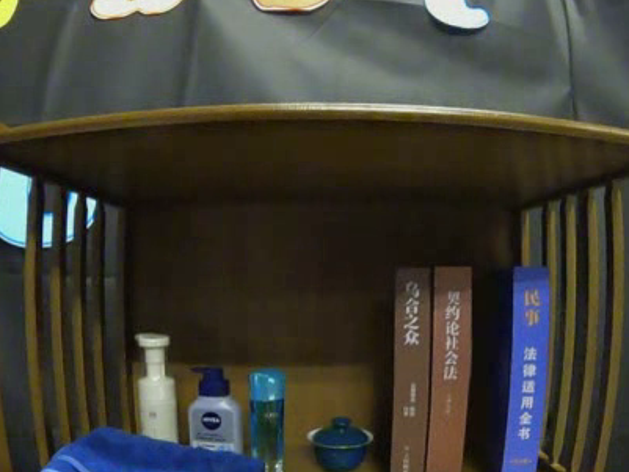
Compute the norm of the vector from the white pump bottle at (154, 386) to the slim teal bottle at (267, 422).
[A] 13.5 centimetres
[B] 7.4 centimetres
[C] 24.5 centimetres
A
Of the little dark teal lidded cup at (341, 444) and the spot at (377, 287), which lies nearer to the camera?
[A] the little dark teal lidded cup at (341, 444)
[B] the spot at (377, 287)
A
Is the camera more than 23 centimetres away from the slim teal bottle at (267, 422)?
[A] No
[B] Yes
B
